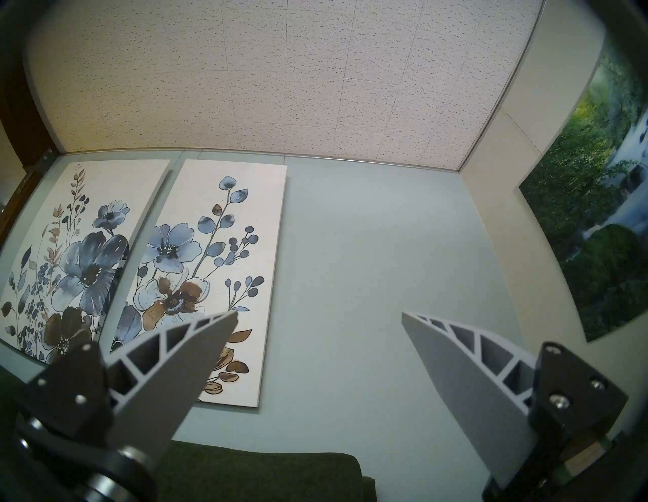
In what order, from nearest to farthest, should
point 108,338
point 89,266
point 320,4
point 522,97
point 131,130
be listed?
point 108,338, point 320,4, point 89,266, point 522,97, point 131,130

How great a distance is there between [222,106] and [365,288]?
4.178ft

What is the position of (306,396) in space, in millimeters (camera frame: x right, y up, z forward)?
(-51, -545, 855)

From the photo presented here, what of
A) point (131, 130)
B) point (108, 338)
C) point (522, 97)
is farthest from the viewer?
point (131, 130)

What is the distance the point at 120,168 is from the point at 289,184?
3.427 ft

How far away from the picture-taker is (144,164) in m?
1.35

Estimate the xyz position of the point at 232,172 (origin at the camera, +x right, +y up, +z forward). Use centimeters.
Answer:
(-49.5, 42.1, 136.1)

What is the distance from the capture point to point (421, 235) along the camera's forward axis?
1.31m

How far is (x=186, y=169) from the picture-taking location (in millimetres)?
1349

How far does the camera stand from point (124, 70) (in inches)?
42.62

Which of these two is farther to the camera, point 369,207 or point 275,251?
point 369,207

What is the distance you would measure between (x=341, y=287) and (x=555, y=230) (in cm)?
98.6

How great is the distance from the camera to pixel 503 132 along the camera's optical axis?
49.15 inches

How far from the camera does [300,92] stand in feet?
4.19

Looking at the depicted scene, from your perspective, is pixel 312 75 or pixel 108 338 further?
pixel 312 75

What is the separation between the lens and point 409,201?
1.45 meters

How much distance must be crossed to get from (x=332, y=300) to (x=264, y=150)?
3.555 ft

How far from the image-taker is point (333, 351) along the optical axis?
952 mm

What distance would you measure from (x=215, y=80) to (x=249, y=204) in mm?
704

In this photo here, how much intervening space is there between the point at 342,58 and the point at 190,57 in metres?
0.78

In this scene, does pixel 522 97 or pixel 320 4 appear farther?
pixel 522 97

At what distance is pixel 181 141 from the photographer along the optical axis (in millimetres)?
1494

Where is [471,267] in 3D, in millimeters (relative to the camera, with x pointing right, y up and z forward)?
(798, -107, 1236)
